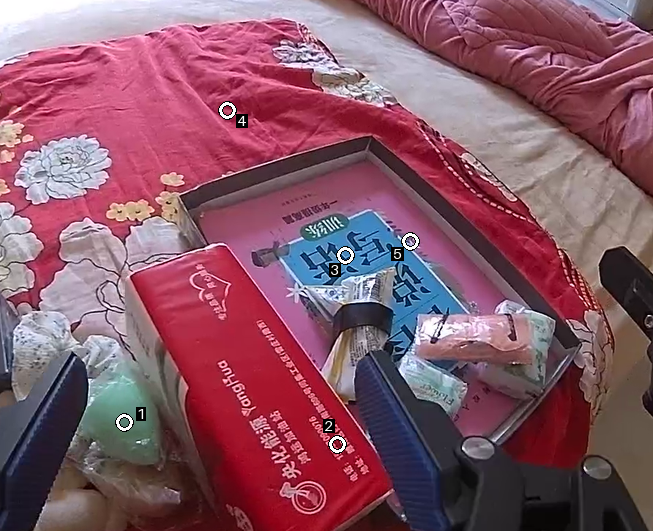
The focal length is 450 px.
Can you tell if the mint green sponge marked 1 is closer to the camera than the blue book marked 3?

yep

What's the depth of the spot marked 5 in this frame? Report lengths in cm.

~41.9 cm

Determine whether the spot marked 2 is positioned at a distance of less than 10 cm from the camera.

nope

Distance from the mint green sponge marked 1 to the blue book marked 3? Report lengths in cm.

~23.8 cm

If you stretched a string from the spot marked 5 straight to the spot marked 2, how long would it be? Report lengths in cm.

~24.8 cm

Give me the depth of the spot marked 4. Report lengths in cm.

~50.3 cm

